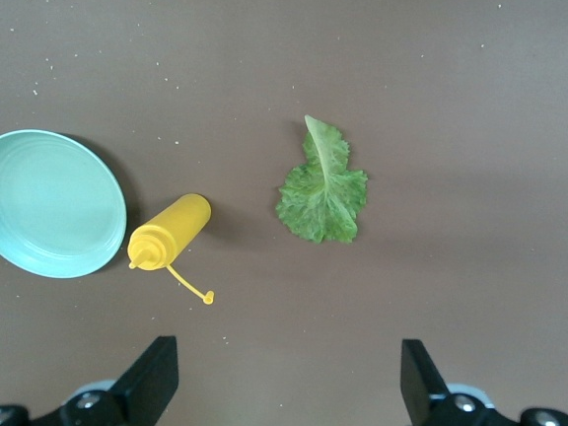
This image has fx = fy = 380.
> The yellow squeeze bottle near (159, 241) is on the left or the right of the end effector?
In the photo, the yellow squeeze bottle near (159, 241) is found to the left of the gripper.
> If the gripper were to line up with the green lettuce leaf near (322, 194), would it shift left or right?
Compared with the jaws, the green lettuce leaf near (322, 194) is off to the right.
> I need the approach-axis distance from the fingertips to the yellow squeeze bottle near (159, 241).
The approach depth from the fingertips to the yellow squeeze bottle near (159, 241) is about 20.8 centimeters.
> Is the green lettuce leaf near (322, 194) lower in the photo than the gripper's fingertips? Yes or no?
No.
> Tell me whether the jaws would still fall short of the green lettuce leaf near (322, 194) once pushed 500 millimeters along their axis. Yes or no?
no
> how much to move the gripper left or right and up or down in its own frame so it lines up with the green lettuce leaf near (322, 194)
The in-plane displacement from the gripper axis to the green lettuce leaf near (322, 194) amounts to 2.0 centimeters to the right and 4.0 centimeters up.
